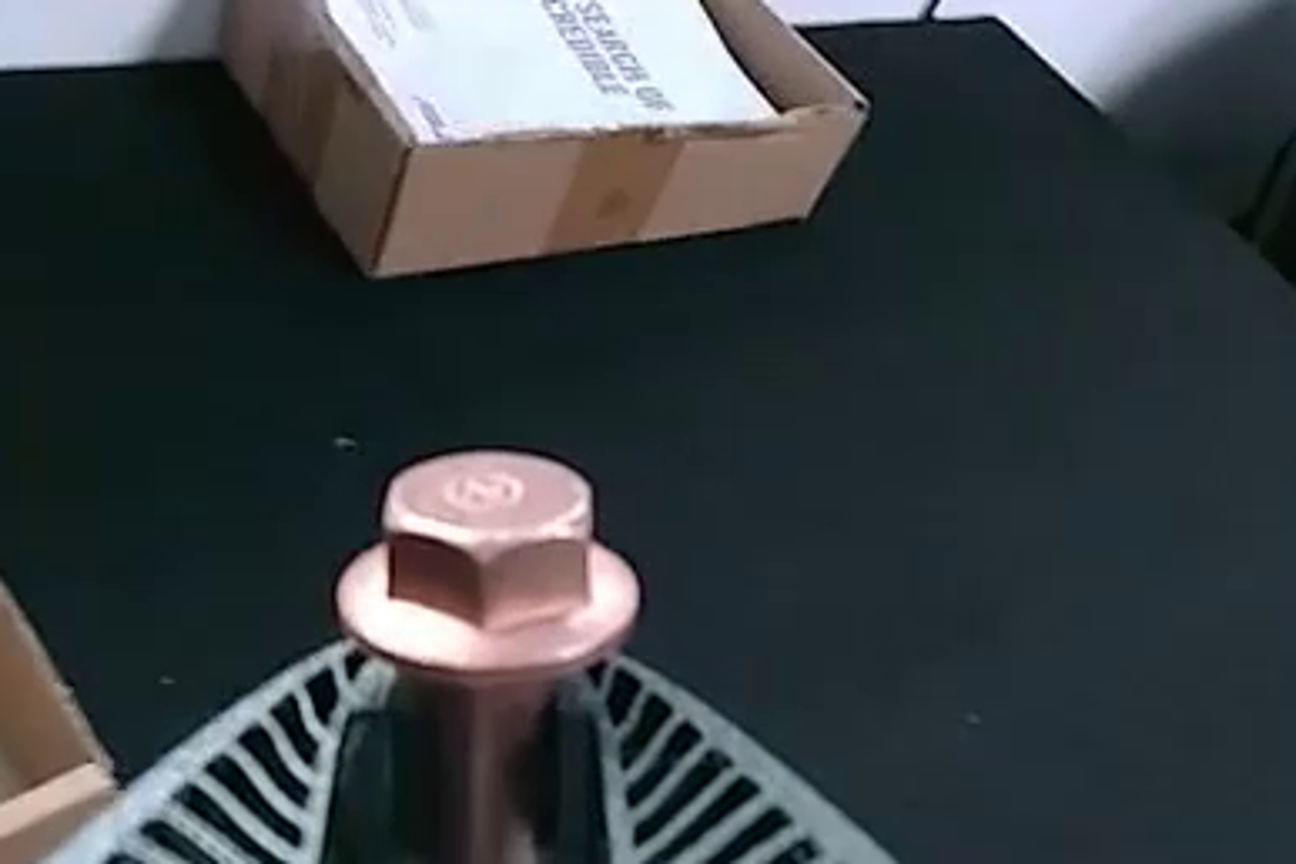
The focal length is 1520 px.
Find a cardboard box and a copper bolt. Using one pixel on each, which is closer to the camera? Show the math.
Cardboard box: at (410, 205), depth: about 43.8 cm
Copper bolt: at (490, 594), depth: about 11.3 cm
Comparison: 11.3 < 43.8
Closer to the camera: copper bolt
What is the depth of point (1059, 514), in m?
0.501
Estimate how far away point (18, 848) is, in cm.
26.6
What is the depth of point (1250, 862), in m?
0.426
